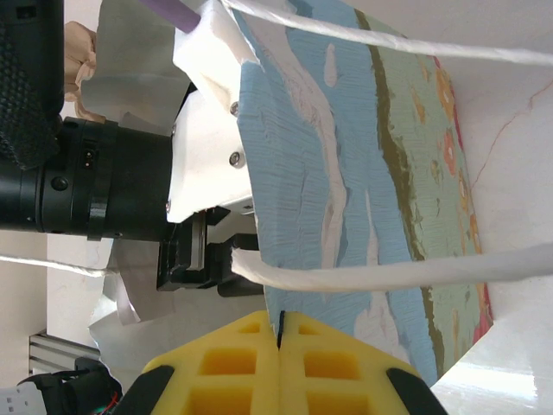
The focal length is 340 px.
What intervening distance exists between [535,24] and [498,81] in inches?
1.81

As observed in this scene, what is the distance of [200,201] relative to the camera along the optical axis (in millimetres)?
130

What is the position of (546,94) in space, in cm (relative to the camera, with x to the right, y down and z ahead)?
(20.8, -8.6, 25.7)

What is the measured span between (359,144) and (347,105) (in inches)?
0.64

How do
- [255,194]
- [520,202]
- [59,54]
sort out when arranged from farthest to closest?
[520,202] > [59,54] > [255,194]

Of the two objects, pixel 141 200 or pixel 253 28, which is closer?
pixel 253 28

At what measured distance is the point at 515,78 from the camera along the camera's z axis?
268 millimetres

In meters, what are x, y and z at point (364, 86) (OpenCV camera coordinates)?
(0.039, -0.053, 0.148)

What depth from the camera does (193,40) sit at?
0.110 meters

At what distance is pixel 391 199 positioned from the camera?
154 mm

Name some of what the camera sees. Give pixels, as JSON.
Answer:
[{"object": "white handle", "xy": [346, 276]}]

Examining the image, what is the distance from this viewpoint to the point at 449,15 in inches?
11.65

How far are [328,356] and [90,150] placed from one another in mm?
131

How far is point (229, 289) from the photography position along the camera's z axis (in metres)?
0.186

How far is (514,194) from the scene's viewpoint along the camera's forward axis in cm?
26.6

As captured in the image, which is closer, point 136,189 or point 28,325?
point 136,189

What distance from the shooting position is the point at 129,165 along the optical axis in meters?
0.153

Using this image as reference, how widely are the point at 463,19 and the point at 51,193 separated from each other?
335 mm
